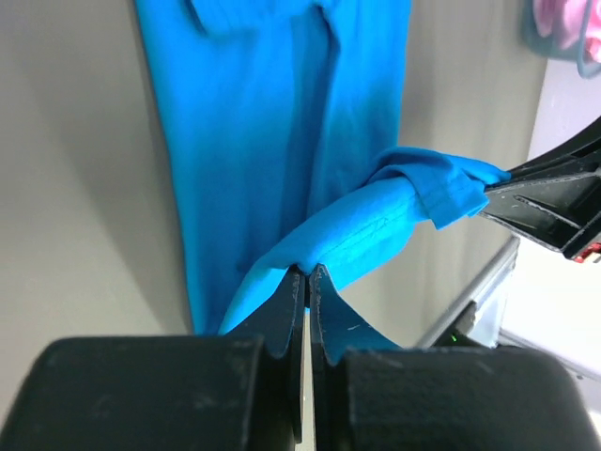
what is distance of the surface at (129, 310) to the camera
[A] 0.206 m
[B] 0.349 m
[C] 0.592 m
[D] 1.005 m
A
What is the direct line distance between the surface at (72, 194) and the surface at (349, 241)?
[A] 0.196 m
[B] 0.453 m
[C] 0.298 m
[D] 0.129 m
D
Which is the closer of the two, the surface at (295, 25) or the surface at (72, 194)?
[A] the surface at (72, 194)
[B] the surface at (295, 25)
A
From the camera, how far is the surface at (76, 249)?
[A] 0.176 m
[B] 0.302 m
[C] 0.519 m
A
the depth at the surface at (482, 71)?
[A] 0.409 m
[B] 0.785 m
A
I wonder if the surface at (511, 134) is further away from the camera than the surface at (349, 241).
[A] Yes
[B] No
A
